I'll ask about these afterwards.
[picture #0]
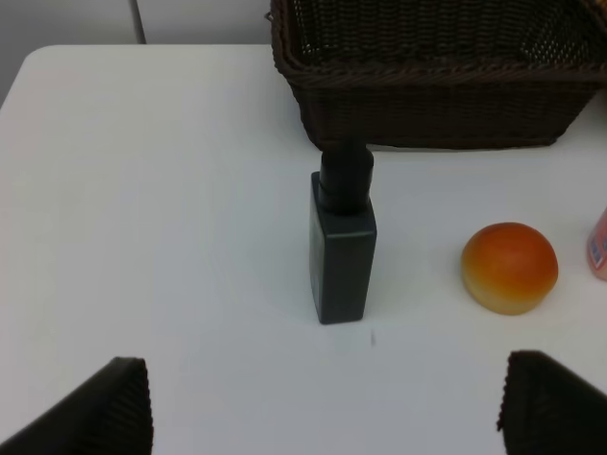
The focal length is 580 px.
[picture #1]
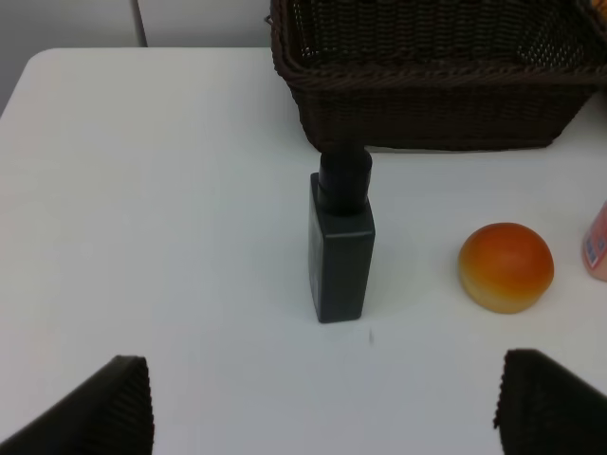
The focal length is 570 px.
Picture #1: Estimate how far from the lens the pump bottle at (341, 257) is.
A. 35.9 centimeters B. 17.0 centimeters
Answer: A
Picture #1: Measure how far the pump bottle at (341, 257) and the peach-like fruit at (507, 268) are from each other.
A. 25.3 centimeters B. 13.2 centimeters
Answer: B
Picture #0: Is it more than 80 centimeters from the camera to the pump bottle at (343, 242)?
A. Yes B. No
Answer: B
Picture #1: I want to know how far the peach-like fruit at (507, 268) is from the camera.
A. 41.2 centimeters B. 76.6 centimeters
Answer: A
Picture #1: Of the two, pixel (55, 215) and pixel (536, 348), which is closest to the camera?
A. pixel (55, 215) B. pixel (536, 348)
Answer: B
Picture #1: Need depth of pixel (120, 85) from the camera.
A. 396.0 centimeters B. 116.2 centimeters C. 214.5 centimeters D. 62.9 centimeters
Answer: D
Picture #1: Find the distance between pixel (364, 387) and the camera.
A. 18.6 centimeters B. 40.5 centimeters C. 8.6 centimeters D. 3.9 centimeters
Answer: B
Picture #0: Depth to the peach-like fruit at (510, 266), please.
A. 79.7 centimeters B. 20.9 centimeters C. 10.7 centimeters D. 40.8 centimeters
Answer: D
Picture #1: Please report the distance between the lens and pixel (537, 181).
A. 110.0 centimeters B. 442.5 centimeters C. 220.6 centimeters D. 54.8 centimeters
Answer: D
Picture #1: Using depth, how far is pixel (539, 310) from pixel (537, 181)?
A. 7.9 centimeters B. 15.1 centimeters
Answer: B
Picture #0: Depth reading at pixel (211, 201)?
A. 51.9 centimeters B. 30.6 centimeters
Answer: A
